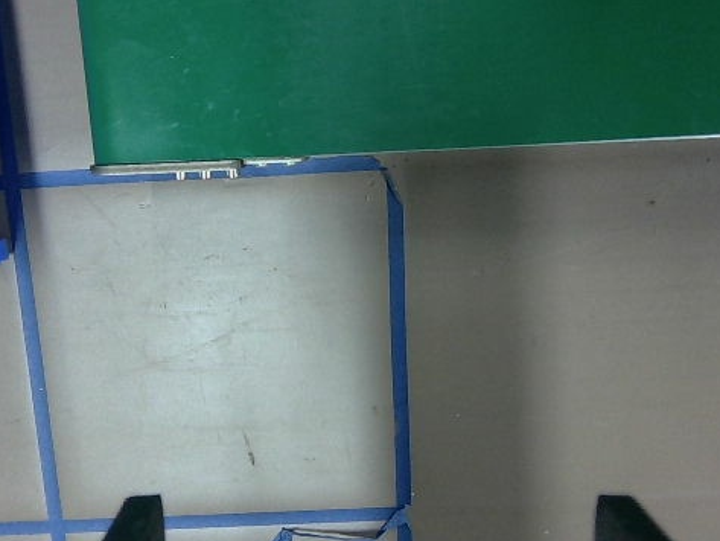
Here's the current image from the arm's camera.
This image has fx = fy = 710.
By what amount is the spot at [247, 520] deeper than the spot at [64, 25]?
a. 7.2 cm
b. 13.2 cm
a
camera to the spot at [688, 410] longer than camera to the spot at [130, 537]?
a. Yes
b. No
a
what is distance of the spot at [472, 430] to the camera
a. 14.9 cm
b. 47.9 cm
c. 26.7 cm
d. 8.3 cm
b
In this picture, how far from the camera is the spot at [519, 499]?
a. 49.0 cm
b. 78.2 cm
a
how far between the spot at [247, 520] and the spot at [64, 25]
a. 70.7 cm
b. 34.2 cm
b
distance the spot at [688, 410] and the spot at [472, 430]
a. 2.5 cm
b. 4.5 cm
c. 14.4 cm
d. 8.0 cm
c
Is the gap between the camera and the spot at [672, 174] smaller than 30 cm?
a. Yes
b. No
b
